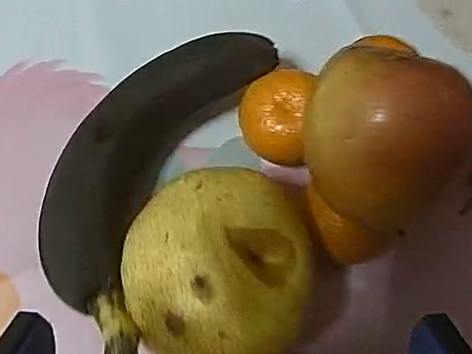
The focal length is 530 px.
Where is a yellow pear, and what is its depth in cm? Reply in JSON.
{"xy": [216, 266], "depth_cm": 15.6}
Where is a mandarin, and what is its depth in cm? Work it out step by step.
Pixel: (276, 120)
Opposite edges: (267, 161), (281, 68)
Span in the image = √((281 - 267)² + (161 - 68)²) = 94 px
True span ≈ 3.9 cm
Depth = focal length · true span / span in the image = 530 · 3.9 / 94 = 22.0 cm
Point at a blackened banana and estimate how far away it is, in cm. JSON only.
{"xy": [134, 158], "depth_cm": 20.7}
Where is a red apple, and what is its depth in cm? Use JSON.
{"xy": [388, 145], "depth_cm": 15.7}
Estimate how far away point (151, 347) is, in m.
0.164
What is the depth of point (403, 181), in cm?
16.0
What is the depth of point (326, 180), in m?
0.175
